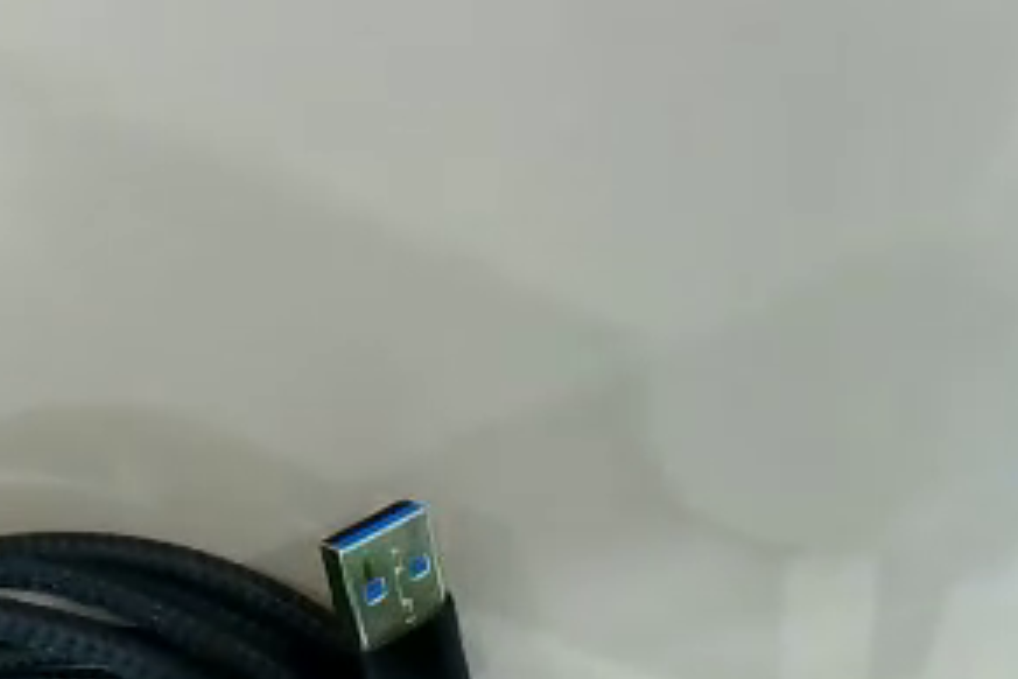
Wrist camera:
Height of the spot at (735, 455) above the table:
0 inches
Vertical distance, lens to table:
5 inches
